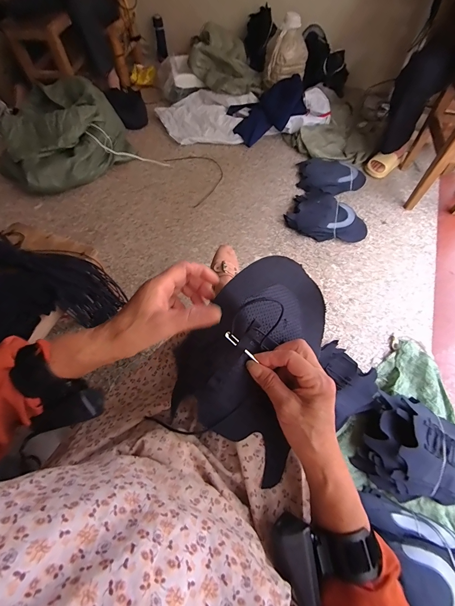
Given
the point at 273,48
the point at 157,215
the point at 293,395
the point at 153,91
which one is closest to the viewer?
the point at 293,395

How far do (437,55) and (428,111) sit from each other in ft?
0.955

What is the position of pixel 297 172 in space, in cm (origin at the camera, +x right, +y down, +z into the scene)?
(32.2, -60.3, 131.8)

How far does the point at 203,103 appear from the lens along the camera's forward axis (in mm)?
1421

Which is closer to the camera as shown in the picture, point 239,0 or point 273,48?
point 273,48

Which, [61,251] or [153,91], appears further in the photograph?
[153,91]

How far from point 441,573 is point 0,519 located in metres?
0.794

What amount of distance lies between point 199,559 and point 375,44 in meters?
2.348

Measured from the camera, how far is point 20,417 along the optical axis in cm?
28.3

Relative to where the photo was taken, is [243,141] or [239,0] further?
[239,0]

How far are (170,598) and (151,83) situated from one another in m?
1.969

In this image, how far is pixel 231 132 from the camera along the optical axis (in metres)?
1.396

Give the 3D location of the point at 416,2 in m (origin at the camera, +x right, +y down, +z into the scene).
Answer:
(1.084, -1.723, 1.629)

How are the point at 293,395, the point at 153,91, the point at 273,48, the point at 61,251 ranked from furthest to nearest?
the point at 153,91
the point at 273,48
the point at 61,251
the point at 293,395

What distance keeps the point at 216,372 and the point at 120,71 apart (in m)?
1.937

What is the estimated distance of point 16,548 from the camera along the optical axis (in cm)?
17.1

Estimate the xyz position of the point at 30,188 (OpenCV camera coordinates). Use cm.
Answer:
(-76.0, -44.2, 109.6)

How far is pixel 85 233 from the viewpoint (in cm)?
111.1

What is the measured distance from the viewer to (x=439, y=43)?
3.078ft

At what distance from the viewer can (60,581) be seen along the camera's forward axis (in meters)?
0.168

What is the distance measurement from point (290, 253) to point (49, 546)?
3.390ft

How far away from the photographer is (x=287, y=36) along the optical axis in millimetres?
1274

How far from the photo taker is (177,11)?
165.7 cm
